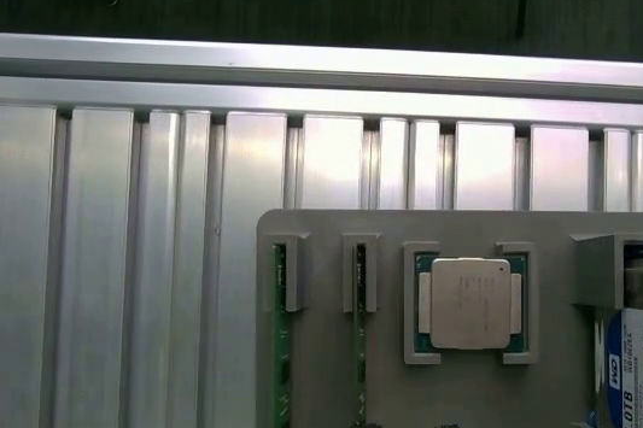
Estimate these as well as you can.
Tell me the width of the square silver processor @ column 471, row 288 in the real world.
Something like 1.5 inches.
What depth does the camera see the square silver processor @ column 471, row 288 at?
Estimated at 8.9 inches.
